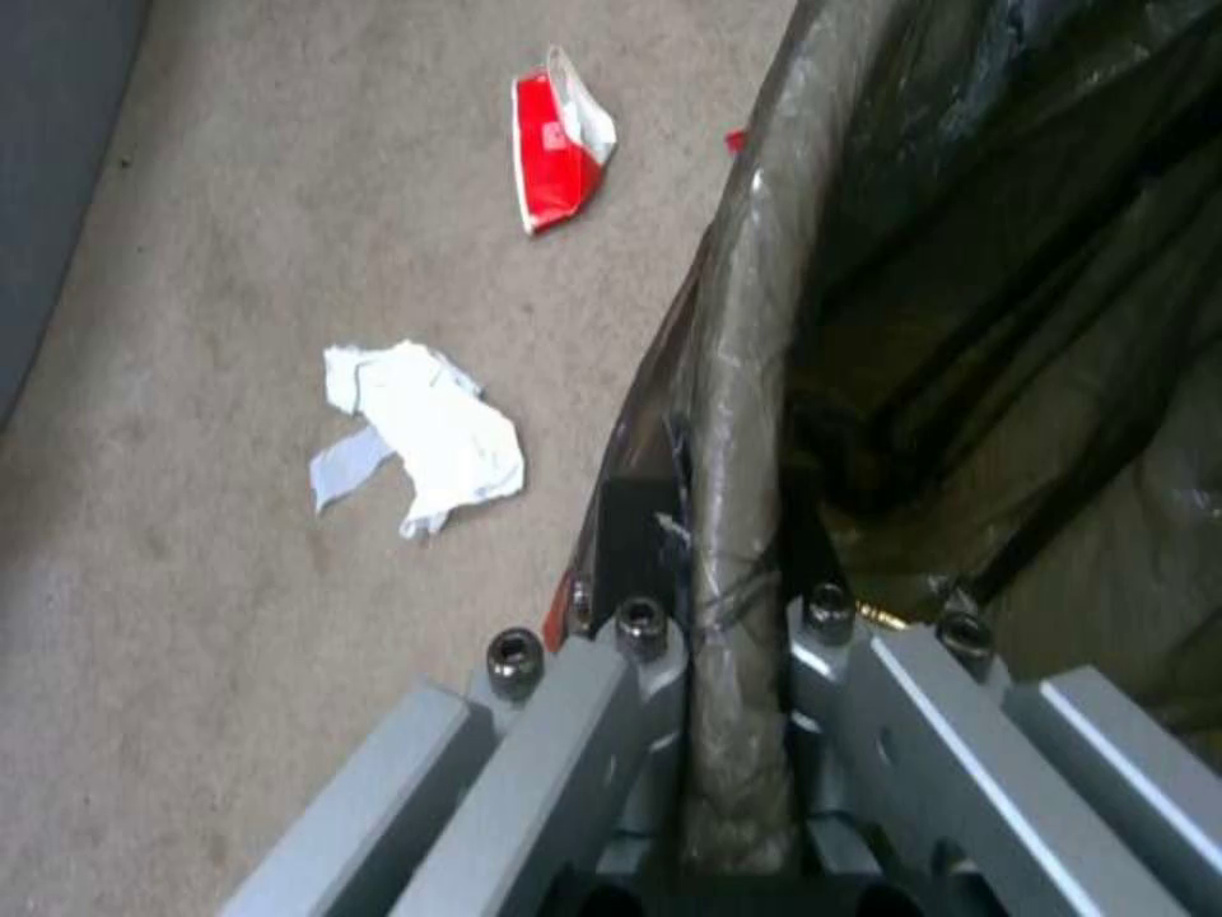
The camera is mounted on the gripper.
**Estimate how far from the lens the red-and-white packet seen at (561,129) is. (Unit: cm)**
62.3

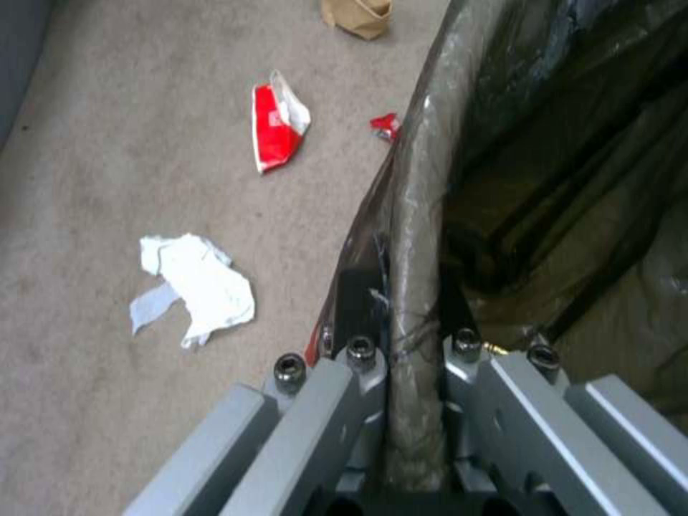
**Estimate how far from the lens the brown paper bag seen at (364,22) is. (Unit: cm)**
70.5

